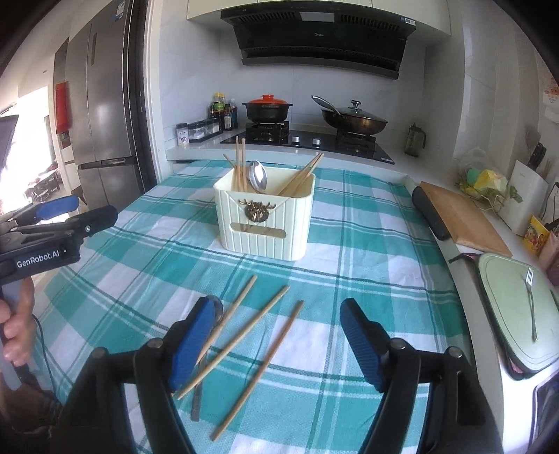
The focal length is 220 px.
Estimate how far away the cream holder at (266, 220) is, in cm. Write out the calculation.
Physical size ≈ 15.2 cm
Opposite edges: (216, 205), (310, 217)
Size in the image = √((310 − 216)² + (217 − 205)²) = 95 px
Distance from the camera = focal length × physical size / size in the image = 220 × 15.2 / 95 = 35.2 cm
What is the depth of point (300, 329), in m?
0.273
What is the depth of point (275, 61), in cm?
87.5
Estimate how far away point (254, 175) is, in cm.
39.1
